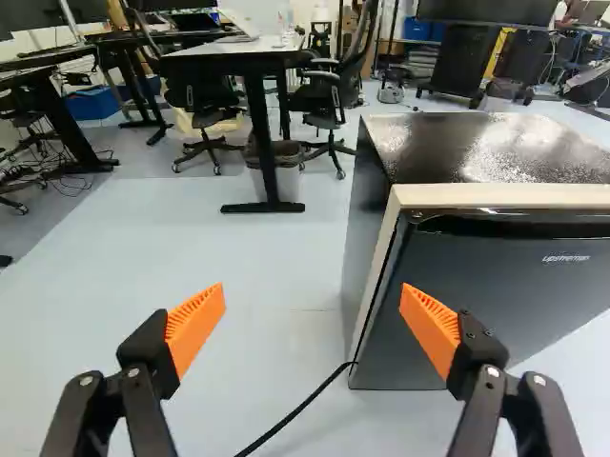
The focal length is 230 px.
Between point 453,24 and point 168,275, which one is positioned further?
point 453,24

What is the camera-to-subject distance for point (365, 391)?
814mm

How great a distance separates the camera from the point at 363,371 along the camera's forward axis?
0.66 meters

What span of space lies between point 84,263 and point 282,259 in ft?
3.75

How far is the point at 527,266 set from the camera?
1.043 ft

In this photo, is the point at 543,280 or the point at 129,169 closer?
the point at 543,280

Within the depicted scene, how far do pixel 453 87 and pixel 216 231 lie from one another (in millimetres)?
3951

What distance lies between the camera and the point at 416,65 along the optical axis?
393.0 cm

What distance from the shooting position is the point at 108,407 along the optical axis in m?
0.10

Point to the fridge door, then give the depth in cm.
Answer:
(505, 296), 37.6 cm

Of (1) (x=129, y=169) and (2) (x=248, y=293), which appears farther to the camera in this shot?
(1) (x=129, y=169)

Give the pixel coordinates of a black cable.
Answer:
(295, 411)

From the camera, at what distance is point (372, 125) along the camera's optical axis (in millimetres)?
503

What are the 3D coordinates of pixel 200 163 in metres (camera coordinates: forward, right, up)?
(2.097, -1.051, 0.692)

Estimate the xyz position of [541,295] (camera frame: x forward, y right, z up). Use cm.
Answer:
(37.3, 38.1, -9.7)

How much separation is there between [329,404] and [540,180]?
85.8 centimetres

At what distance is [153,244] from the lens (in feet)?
4.47

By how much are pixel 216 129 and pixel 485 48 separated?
3.56 m

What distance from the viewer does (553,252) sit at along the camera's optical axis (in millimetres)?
298
